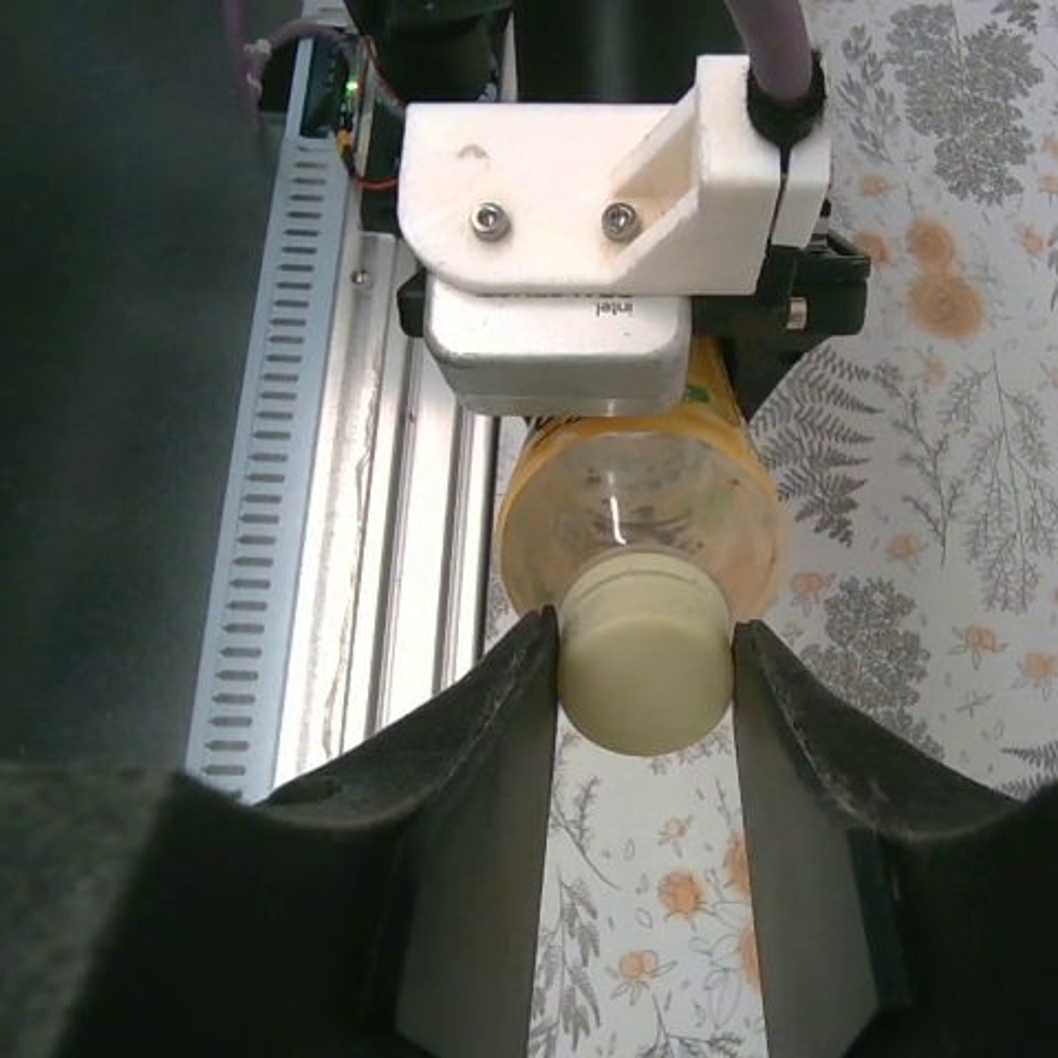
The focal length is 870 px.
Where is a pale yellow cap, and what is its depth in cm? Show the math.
Pixel: (646, 655)
Edge pixels: (645, 549), (645, 757)
Span in pixels = 757 − 549 = 208 px
Real span ≈ 3.5 cm
Depth = focal length × real span / span in pixels = 870 × 3.5 / 208 = 14.6 cm
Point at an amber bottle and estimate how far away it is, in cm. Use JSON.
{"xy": [631, 497], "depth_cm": 16.8}
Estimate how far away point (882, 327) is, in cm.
50.4
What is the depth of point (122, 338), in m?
0.451
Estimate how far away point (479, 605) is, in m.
0.434
